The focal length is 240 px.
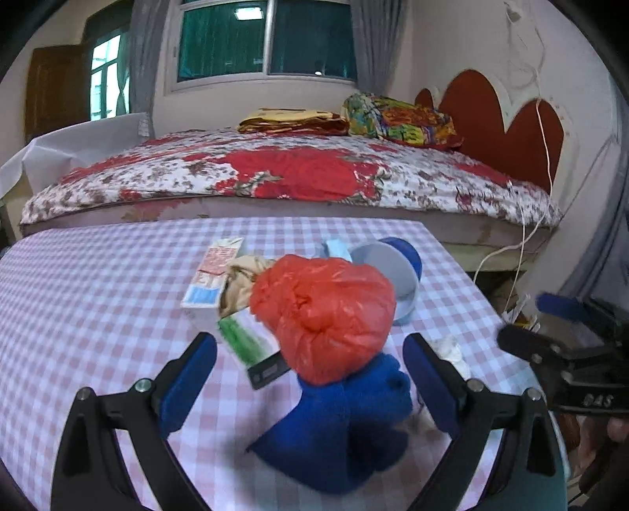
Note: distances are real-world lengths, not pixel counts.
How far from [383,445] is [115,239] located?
19.75 inches

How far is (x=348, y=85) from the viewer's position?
1.58 m

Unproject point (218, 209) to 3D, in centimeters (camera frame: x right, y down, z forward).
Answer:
(-17.4, -11.5, 43.9)

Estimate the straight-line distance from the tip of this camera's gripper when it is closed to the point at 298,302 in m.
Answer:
0.02

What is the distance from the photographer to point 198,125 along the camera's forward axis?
1611 millimetres

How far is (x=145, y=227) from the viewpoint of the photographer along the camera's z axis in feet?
1.27

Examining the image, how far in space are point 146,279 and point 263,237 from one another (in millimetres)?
188

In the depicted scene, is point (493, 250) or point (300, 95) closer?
point (493, 250)

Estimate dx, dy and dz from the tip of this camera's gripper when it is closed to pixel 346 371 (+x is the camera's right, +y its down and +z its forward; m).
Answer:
(0.023, 0.026, 0.001)

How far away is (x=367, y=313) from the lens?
12.7cm

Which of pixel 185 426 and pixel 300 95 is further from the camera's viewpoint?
pixel 300 95

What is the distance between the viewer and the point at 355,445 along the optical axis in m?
0.12

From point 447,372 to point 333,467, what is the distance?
0.335ft

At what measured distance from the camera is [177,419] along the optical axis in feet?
0.21

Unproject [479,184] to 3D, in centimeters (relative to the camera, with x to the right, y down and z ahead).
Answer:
(47.7, -23.1, 51.2)

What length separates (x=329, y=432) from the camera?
127 mm

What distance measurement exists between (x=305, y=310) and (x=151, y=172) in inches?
19.43

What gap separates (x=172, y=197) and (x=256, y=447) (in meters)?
0.45

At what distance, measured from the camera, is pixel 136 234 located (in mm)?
367

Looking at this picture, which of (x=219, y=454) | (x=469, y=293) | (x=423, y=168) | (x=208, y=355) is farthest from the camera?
(x=423, y=168)

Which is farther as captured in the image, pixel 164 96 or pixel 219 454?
pixel 164 96

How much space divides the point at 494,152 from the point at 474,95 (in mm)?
389

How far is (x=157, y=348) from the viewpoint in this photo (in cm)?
19.6

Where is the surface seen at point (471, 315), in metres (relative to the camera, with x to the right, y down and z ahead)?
(0.203, 0.058, 0.244)

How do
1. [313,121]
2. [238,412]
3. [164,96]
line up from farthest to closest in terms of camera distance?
[164,96], [313,121], [238,412]

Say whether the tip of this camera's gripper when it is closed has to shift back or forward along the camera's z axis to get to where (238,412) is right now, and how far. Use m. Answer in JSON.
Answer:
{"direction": "forward", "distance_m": 0.027}

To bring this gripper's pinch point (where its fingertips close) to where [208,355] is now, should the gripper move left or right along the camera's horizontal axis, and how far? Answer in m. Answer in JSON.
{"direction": "left", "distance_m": 0.045}
